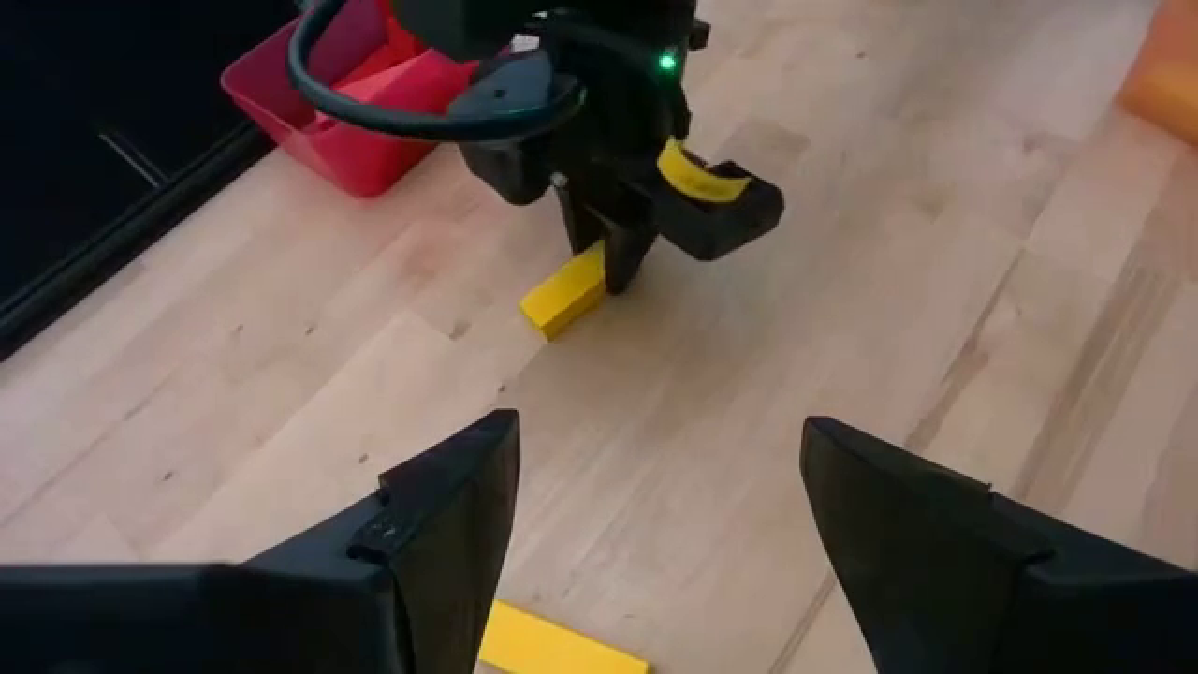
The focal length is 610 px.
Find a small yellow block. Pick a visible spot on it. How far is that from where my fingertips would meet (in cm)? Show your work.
Where the fingertips would meet: pixel (660, 449), depth ≈ 11.0 cm
Small yellow block: pixel (571, 291), depth ≈ 34.8 cm
Ahead = object depth − fingertip depth = 34.8 − 11.0 = 23.8 cm
Right of the fingertips ≈ -2.9 cm
Down from the fingertips ≈ -4.9 cm
Distance = √(ahead² + right² + down²) = √(23.8² + (-2.9)² + (-4.9)²) = 24.5 cm
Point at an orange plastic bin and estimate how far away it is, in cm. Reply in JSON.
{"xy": [360, 158], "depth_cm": 40.3}
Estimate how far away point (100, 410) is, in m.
0.37
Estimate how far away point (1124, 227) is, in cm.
33.7
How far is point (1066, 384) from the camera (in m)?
0.30
